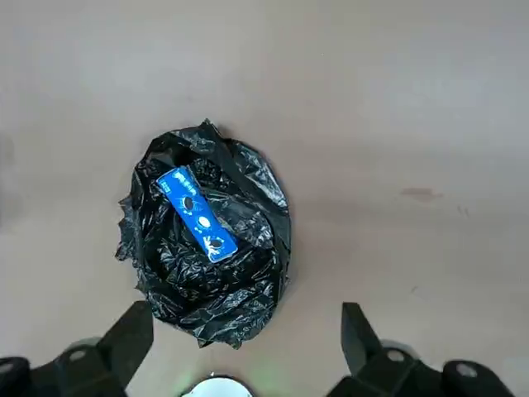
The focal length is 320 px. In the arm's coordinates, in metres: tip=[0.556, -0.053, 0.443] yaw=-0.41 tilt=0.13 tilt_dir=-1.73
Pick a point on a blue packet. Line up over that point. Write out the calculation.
Blue packet: pixel (177, 184)
Spot straight below the gripper: (257, 171)
Offset right in the image ~ -0.131 m
Offset up in the image ~ -0.015 m
Image right, in the arm's axes = (cos(yaw), sin(yaw)) = (cos(-0.41), sin(-0.41)) = (0.917, -0.399)
Image up, in the arm's axes = (-sin(yaw), cos(yaw)) = (0.399, 0.917)
Move = offset right * image right + offset up * image up = -0.131 * (0.917, -0.399) + (-0.015) * (0.399, 0.917) = (-0.126, 0.039) m
Goal = tip + move = (0.556, -0.053) + (-0.126, 0.039) = (0.430, -0.014) m
Distance to move = sqrt((-0.126)**2 + 0.039**2) = 0.132 m
Already lined up (within 0.02 m)? 0.132 >= 0.02, so no
